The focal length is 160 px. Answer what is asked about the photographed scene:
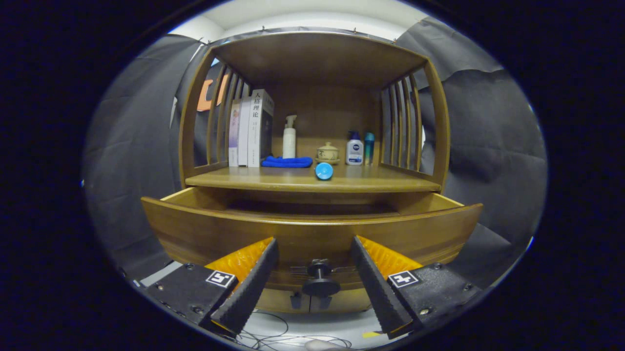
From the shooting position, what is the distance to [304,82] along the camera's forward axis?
1.700ft

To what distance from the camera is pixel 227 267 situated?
0.261ft

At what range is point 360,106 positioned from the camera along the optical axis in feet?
1.837

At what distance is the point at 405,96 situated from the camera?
361 mm

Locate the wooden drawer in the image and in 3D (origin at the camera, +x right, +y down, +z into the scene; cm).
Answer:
[204, 234], at (-13.3, 7.7, 13.9)

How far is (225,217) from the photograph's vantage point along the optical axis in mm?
136

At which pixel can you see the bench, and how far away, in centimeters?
(390, 184), 27.7 centimeters

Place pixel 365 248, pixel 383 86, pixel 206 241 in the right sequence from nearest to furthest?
pixel 365 248, pixel 206 241, pixel 383 86

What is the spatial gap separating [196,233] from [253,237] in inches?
3.41

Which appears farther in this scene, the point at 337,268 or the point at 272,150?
the point at 272,150

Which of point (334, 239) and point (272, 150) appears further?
point (272, 150)

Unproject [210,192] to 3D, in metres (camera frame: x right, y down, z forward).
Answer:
(-0.254, 0.039, 0.309)

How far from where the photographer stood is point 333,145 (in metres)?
0.590

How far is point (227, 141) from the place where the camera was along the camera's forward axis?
418mm

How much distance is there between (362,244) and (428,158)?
37.79 inches

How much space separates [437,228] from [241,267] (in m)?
0.222

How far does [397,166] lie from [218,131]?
0.559 metres

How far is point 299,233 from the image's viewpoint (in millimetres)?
140

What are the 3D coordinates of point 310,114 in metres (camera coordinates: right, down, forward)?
(-0.024, -0.282, 0.561)
